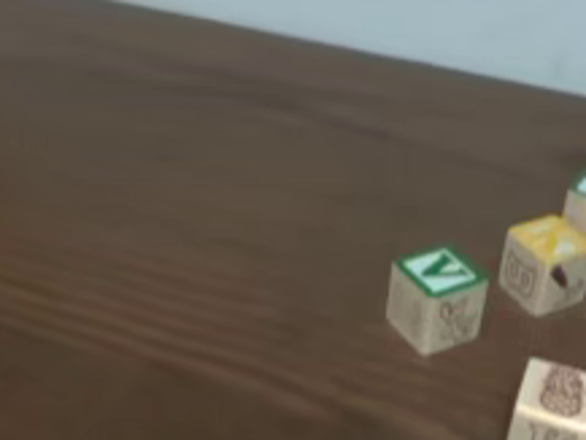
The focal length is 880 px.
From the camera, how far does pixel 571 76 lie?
23.31 inches

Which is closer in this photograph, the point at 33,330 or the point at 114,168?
the point at 33,330

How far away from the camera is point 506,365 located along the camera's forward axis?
359mm

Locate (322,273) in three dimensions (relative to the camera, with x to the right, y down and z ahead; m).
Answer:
(0.015, 0.025, 0.410)

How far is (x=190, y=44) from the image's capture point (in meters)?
0.632

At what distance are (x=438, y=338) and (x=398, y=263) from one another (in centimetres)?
3.6

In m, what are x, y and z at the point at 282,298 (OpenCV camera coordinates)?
(-0.003, 0.034, 0.394)

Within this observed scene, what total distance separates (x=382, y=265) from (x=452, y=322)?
6.6 cm

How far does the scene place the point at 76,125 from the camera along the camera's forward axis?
0.522 meters

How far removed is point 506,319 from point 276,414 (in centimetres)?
11.4

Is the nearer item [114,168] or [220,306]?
[220,306]

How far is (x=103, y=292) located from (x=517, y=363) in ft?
0.587

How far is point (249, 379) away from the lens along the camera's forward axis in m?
0.351

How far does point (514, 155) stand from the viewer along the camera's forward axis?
1.689ft

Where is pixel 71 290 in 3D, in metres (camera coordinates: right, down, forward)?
(-0.092, 0.030, 0.397)

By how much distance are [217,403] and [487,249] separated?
16.3 cm

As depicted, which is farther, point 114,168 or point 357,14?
point 357,14

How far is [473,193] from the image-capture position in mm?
476

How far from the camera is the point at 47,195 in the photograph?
0.460 m

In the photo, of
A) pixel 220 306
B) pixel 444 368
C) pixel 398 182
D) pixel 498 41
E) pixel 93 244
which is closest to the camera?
pixel 444 368

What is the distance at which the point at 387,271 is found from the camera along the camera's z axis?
16.27 inches

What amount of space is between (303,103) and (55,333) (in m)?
0.244

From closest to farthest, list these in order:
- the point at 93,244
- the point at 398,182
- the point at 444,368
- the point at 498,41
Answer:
the point at 444,368
the point at 93,244
the point at 398,182
the point at 498,41
